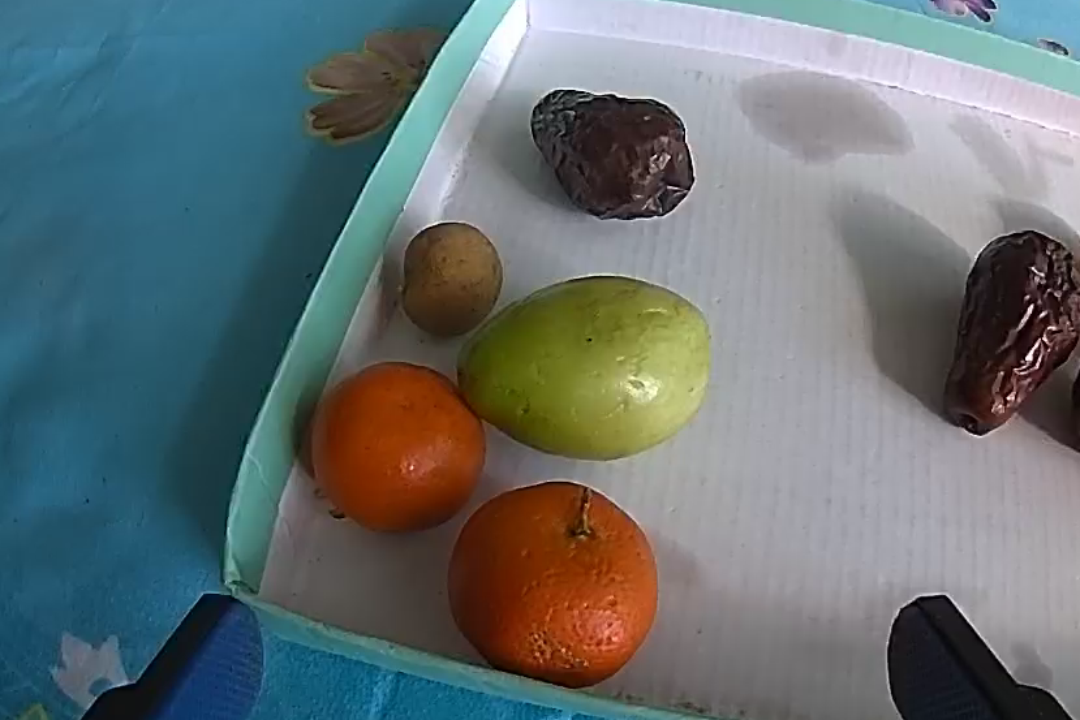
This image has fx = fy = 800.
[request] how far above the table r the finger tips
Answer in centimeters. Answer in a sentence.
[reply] I'd estimate 3.2 cm.
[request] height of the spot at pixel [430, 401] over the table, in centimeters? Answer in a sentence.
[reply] It's 2.8 cm up.
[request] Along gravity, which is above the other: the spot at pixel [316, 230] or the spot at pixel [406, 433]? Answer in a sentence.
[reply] The spot at pixel [406, 433] is higher.
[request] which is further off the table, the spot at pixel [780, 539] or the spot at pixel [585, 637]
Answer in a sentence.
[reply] It's the spot at pixel [585, 637].
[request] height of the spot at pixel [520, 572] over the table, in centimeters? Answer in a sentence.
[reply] Its height is 3.1 cm.
